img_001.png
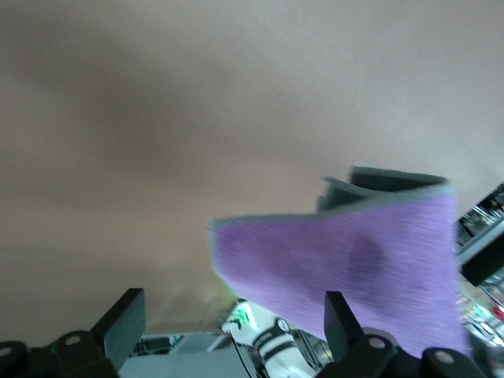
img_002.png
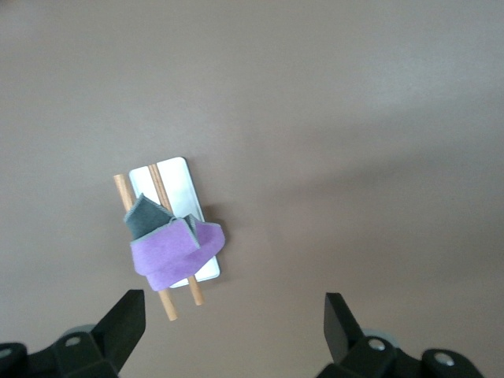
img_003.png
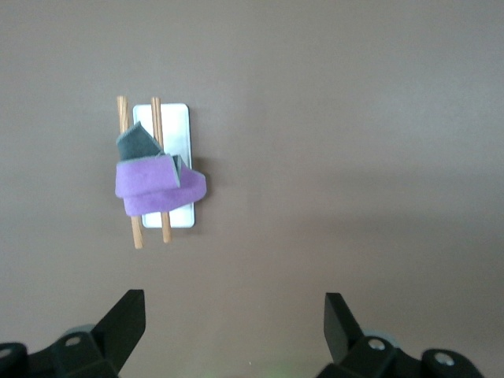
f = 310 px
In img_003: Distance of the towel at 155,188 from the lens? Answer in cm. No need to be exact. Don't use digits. forty-eight centimetres
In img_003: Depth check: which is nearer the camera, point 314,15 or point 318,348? point 314,15
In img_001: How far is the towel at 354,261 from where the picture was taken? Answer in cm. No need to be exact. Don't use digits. eighteen centimetres
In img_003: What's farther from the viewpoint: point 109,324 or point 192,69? point 192,69
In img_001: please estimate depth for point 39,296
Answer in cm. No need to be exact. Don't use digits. sixty-two centimetres
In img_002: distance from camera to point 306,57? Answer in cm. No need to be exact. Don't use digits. fifty-three centimetres
